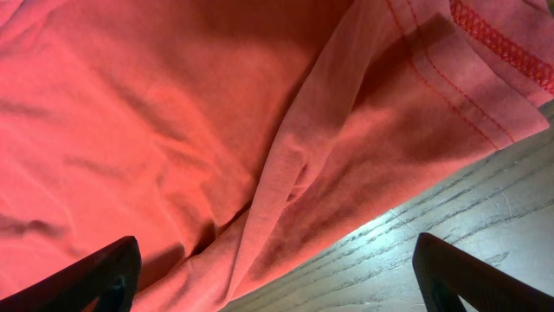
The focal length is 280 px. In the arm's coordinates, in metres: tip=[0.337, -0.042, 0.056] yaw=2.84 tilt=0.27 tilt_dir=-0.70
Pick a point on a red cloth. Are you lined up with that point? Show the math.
Red cloth: at (223, 126)
Where the gripper would land: (304, 182)
Gap right in the image: about -0.046 m
Gap up in the image: about 0.028 m
Image right, in the arm's axes = (cos(yaw), sin(yaw)) = (cos(2.84), sin(2.84)) = (-0.955, 0.297)
Image up, in the arm's axes = (-sin(yaw), cos(yaw)) = (-0.297, -0.955)
Move = gap right * image right + gap up * image up = -0.046 * (-0.955, 0.297) + 0.028 * (-0.297, -0.955) = (0.036, -0.040) m
Goal = tip + move = (0.337, -0.042) + (0.036, -0.040) = (0.373, -0.082) m
Distance to move = sqrt(0.036^2 + (-0.040)^2) = 0.054 m
Lined up (within 0.02 m)? 0.054 >= 0.02, so no
